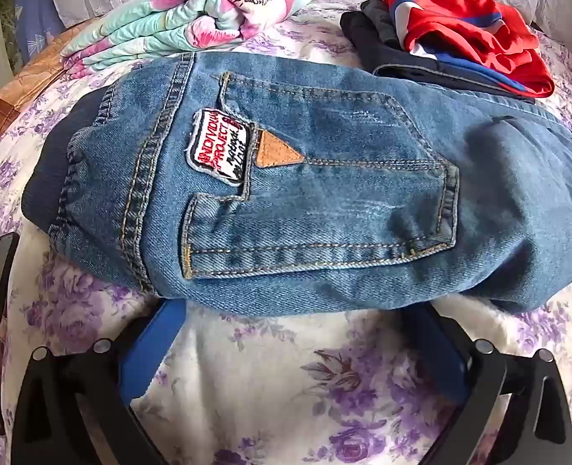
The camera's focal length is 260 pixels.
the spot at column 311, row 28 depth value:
0.308 m
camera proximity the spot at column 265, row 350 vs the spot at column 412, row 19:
the spot at column 265, row 350
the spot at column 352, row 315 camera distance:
0.096 m
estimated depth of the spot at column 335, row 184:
0.105 m
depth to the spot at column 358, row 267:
0.083 m
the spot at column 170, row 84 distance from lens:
0.106 m
